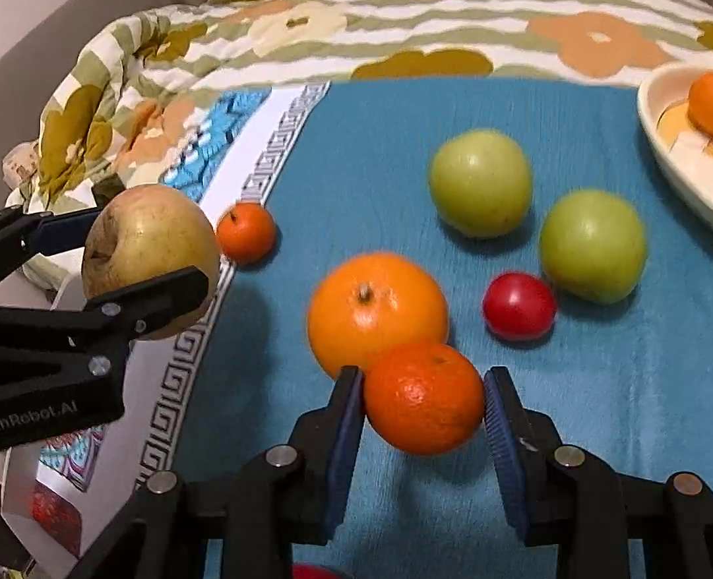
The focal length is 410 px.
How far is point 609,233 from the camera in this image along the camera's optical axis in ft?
0.467

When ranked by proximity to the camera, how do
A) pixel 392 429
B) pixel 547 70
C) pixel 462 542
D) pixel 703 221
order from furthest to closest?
1. pixel 547 70
2. pixel 703 221
3. pixel 462 542
4. pixel 392 429

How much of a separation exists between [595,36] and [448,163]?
2.349 feet

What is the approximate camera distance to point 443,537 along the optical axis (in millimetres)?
145

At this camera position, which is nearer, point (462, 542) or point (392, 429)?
point (392, 429)

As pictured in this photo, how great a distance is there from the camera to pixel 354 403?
104 millimetres

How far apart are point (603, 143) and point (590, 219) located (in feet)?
0.408

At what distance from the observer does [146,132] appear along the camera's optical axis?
2.721 ft

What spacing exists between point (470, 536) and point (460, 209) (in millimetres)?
151

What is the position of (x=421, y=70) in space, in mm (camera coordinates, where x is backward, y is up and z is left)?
(-623, 380, -101)

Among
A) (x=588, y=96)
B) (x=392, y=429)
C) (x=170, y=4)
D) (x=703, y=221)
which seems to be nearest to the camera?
(x=392, y=429)

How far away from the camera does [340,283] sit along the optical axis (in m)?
0.166

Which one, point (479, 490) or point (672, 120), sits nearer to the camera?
point (479, 490)

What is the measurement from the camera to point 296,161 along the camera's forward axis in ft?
0.950

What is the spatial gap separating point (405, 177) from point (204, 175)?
172 millimetres

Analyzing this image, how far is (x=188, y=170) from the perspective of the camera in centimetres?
32.5

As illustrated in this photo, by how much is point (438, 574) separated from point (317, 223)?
20.5 cm

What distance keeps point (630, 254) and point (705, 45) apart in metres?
0.876

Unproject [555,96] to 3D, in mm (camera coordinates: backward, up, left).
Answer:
(-261, 151, -150)

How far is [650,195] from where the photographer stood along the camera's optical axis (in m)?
0.193

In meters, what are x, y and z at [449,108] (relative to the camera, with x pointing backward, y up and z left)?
(-0.281, 0.138, -0.067)

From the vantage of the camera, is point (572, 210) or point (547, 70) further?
point (547, 70)

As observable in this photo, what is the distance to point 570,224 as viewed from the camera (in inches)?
5.96
